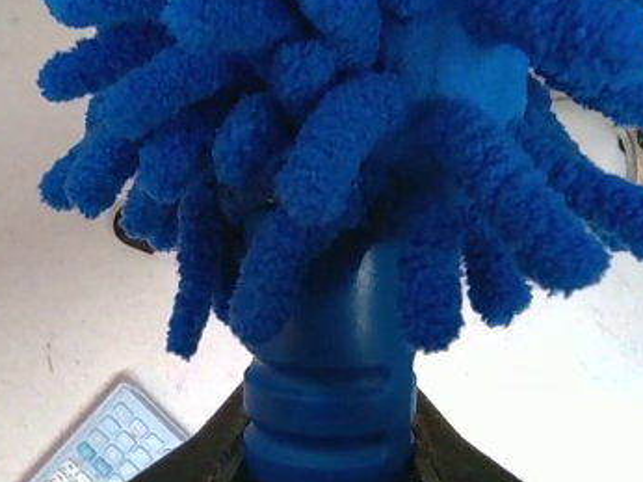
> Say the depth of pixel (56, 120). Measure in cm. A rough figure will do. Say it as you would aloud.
Forty-seven centimetres.
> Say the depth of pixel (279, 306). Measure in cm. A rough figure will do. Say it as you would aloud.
Nine centimetres.
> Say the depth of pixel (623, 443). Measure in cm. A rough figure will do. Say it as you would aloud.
Forty-two centimetres.
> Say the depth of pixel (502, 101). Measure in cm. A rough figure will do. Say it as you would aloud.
Nine centimetres.
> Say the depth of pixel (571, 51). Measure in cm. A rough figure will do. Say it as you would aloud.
Eight centimetres.
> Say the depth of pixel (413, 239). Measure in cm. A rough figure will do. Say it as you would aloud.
Nine centimetres.
